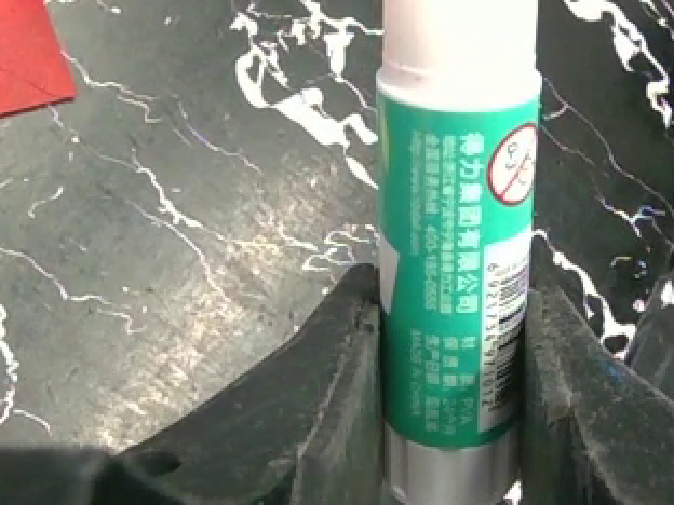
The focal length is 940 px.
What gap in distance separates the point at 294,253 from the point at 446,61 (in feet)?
0.821

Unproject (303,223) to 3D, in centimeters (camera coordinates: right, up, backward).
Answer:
(-1.1, 1.1, -35.0)

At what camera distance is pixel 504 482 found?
13.0cm

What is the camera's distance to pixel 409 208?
0.110 metres

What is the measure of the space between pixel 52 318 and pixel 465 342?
0.709ft

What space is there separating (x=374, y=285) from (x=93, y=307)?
19.6 cm

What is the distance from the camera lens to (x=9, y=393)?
11.75 inches

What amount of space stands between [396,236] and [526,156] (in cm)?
1.8

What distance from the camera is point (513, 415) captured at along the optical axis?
125 millimetres

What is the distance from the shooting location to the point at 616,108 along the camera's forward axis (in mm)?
434

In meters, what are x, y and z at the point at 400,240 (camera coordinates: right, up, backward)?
(0.008, 0.002, -0.113)

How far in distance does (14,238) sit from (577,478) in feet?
0.851

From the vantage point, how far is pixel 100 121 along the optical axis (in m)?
0.319

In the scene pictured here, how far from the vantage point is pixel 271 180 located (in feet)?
1.134

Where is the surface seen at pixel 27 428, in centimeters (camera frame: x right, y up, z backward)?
(-9.1, -5.2, -30.0)

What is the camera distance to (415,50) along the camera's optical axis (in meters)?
0.100

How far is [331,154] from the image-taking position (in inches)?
14.08

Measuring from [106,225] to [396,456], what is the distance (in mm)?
208
